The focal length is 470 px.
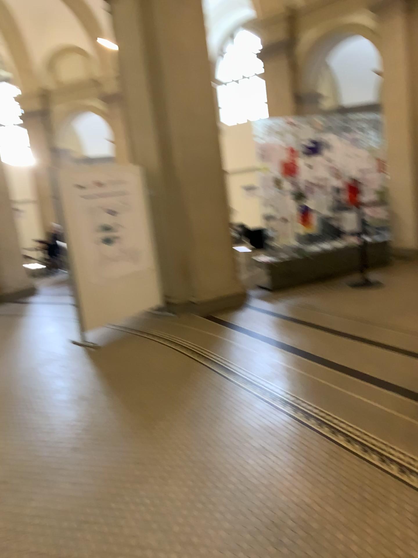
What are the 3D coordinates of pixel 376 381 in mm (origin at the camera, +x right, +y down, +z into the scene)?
(1186, 739, 3314)

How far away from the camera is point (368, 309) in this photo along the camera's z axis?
4.94 meters

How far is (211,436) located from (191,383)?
88cm

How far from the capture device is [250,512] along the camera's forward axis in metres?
2.15

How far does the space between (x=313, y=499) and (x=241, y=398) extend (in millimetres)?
1194

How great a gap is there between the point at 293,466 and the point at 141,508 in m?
0.81

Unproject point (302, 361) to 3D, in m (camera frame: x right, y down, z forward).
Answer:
(0.77, 0.70, 3.86)

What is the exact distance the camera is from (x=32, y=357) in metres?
4.91

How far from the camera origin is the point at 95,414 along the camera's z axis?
3.38 meters

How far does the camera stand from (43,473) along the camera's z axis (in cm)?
270

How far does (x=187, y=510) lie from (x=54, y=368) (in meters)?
2.67

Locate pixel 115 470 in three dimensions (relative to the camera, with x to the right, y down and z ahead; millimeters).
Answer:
(-533, 1090, 2629)

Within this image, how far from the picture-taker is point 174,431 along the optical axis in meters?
2.98

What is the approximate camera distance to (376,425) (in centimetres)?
273

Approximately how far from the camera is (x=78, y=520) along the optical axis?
2.25 meters

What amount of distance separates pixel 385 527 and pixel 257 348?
237 centimetres

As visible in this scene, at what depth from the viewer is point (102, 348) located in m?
4.93
